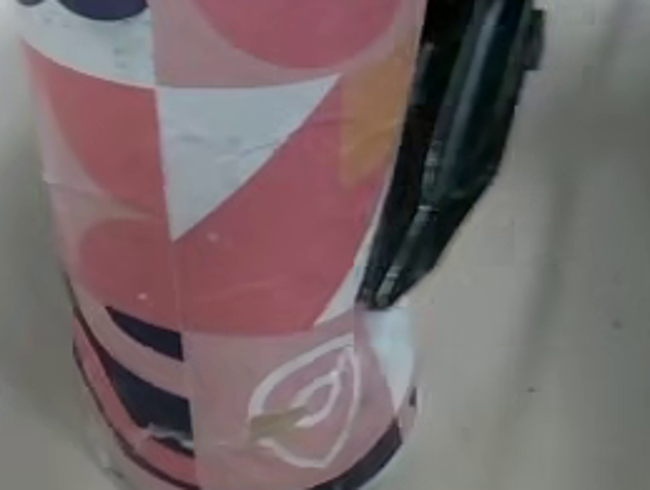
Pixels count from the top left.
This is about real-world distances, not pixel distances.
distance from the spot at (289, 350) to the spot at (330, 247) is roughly 0.8 inches
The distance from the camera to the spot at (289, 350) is 5.9 inches.
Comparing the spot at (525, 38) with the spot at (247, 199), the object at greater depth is the spot at (525, 38).
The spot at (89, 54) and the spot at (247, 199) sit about 1.1 inches from each other.
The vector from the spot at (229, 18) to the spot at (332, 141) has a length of 0.9 inches.
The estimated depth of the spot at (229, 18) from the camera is 4.5 inches.
